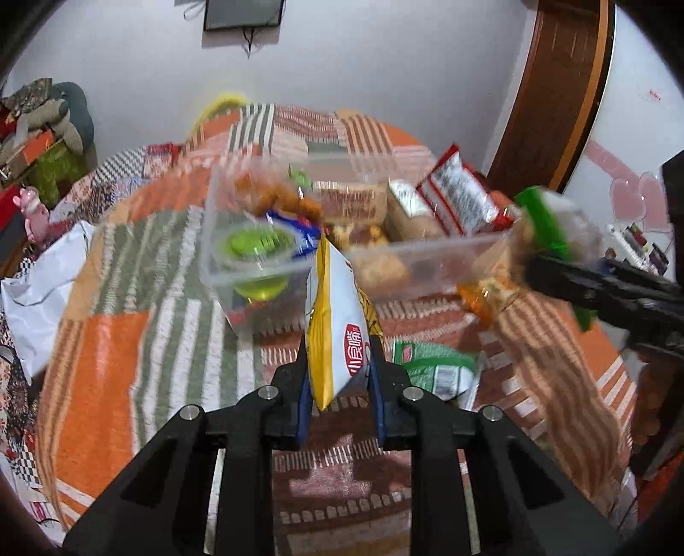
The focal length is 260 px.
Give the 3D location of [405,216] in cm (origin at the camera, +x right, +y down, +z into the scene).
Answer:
(5.7, -5.5, 23.0)

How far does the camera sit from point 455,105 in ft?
5.071

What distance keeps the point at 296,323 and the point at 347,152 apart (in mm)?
529

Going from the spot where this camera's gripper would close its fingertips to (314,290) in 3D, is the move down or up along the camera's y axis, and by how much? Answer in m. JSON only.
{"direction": "up", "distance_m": 0.029}

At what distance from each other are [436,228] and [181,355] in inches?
9.16

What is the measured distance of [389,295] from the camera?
8.50 inches

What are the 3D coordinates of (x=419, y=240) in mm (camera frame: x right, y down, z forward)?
(64, -30, 214)

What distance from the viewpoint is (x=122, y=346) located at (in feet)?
0.555

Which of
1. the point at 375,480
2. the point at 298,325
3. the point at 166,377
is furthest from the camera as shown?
the point at 298,325

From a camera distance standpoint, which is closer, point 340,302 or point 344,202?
point 340,302

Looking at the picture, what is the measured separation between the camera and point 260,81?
3.611 ft

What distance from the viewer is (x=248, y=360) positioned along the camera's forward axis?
0.172 m

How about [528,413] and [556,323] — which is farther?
[556,323]

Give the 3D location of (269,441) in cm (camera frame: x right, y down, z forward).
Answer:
(-2.1, 4.8, 6.3)

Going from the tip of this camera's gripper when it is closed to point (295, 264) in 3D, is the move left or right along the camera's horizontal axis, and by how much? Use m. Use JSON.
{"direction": "left", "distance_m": 0.027}

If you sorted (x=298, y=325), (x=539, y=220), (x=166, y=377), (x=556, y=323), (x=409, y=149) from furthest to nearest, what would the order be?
(x=409, y=149) → (x=556, y=323) → (x=298, y=325) → (x=166, y=377) → (x=539, y=220)

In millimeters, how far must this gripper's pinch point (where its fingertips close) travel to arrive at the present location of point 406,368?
62

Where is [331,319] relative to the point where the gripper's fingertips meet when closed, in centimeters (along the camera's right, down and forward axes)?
(-0.4, -2.0, -4.1)

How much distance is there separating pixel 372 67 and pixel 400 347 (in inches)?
65.82

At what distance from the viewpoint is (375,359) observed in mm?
95

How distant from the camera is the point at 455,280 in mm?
238

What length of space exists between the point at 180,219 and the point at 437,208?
278 mm

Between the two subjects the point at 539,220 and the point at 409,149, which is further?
the point at 409,149

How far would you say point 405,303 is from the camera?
232 millimetres

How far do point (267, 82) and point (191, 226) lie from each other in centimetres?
136.3

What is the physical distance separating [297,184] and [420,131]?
1860mm

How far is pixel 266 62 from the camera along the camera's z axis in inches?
40.32
